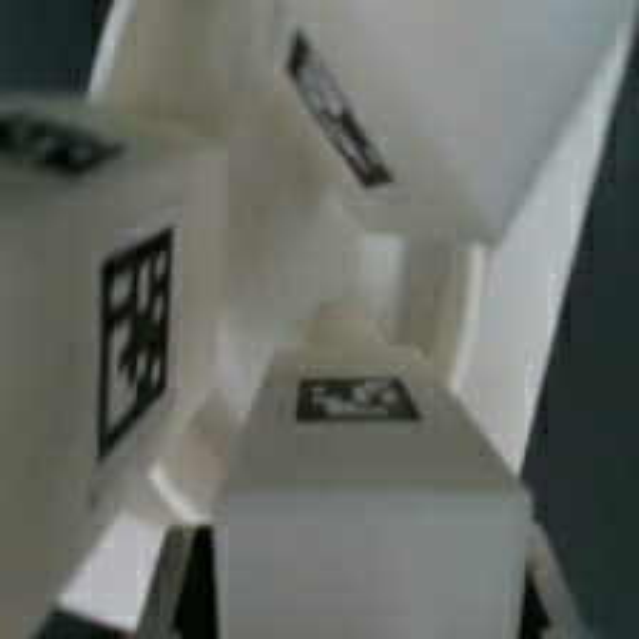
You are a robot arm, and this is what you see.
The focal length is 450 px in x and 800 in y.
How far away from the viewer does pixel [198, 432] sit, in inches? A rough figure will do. 5 in
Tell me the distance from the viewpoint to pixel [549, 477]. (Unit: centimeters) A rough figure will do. 16 cm
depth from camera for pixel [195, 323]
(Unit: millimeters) 108 mm
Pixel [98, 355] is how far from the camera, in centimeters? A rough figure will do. 7 cm
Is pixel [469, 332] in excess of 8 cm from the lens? yes
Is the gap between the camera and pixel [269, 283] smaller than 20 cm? yes
